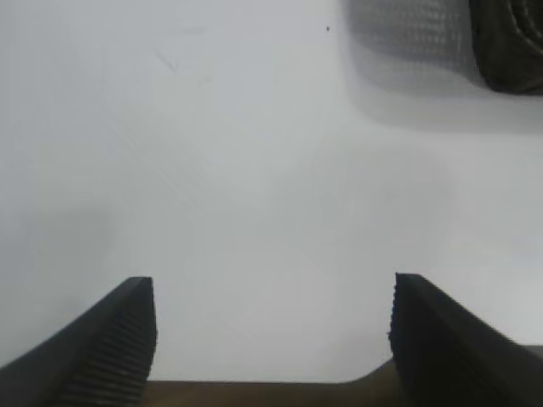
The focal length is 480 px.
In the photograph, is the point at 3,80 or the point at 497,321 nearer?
the point at 497,321

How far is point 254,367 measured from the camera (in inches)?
11.85

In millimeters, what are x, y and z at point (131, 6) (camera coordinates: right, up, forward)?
(-111, 156, 382)

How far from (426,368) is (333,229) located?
0.23m

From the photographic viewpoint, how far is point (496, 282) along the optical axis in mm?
320

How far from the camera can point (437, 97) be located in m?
0.36

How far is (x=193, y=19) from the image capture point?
0.38 meters

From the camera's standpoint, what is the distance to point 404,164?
34.6 cm

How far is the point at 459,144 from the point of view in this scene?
1.151ft

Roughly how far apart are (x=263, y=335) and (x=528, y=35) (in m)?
0.24

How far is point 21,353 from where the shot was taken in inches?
11.86

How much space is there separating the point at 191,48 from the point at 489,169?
0.24 meters

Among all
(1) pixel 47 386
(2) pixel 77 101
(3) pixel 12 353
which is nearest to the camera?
(1) pixel 47 386

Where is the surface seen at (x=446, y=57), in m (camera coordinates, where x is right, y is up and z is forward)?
(0.137, 0.114, 0.373)

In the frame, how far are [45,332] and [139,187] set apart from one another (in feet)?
0.36

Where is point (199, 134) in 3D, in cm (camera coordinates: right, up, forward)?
(-5.2, 5.0, 35.0)

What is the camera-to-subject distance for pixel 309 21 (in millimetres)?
381

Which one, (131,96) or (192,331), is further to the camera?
(131,96)

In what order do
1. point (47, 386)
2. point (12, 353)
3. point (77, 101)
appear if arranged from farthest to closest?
1. point (77, 101)
2. point (12, 353)
3. point (47, 386)

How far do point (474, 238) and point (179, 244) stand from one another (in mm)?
201

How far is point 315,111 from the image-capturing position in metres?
0.36

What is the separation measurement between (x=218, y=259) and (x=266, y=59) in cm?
16.0
